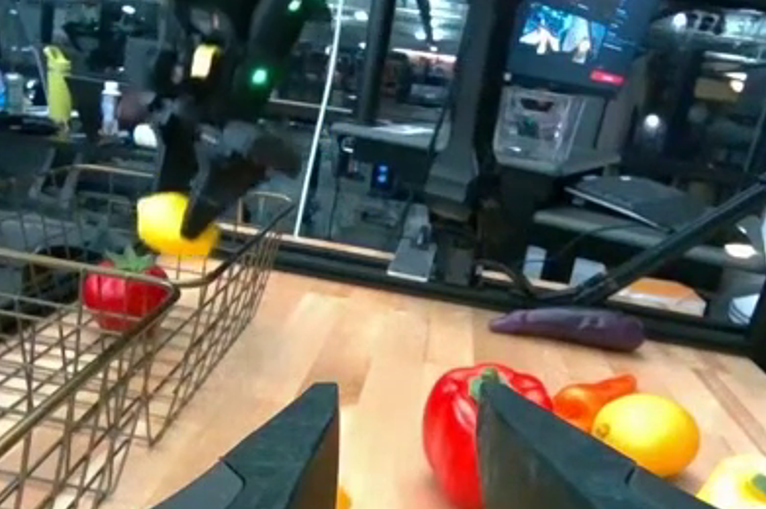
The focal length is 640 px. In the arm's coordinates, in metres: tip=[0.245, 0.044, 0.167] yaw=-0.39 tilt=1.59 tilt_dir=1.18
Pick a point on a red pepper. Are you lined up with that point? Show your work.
Red pepper: at (451, 414)
Going straight down, the gripper lands: below the image
Gap right in the image ~ 0.064 m
Gap up in the image ~ 0.234 m
Image right, in the arm's axes = (cos(yaw), sin(yaw)) = (cos(-0.39), sin(-0.39)) = (0.925, -0.380)
Image up, in the arm's axes = (-sin(yaw), cos(yaw)) = (0.380, 0.925)
Move = gap right * image right + gap up * image up = 0.064 * (0.925, -0.380) + 0.234 * (0.380, 0.925) = (0.148, 0.192) m
Goal = tip + move = (0.245, 0.044) + (0.148, 0.192) = (0.393, 0.236) m
Length of the move = sqrt(0.148**2 + 0.192**2) = 0.242 m
Lined up (within 0.02 m)? 0.242 >= 0.02, so no
